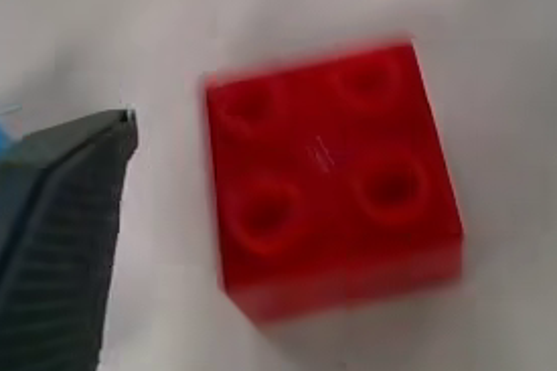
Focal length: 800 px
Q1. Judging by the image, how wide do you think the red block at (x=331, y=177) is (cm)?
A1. Approximately 3.2 centimeters

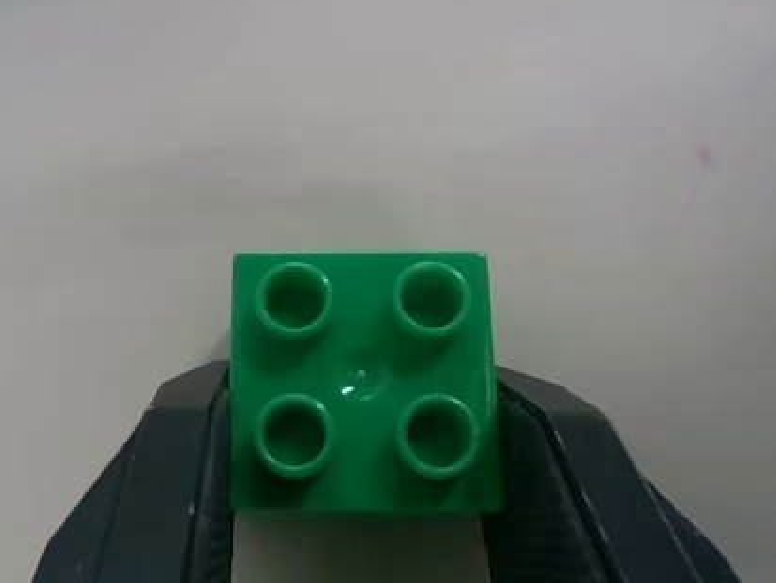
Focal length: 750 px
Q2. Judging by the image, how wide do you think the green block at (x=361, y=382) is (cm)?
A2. Approximately 3.1 centimeters

